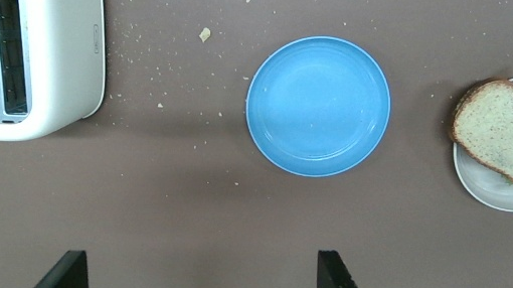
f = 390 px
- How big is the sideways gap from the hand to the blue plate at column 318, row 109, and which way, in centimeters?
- 13.9 cm to the right
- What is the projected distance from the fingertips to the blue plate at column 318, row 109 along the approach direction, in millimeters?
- Around 402 mm
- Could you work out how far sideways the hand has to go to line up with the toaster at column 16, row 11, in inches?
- 8.7 in to the left
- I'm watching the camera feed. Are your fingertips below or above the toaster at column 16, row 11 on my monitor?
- Below
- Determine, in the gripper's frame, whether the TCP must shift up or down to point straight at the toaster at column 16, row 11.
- Up
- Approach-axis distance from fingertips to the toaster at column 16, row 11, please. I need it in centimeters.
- Around 27.2 cm
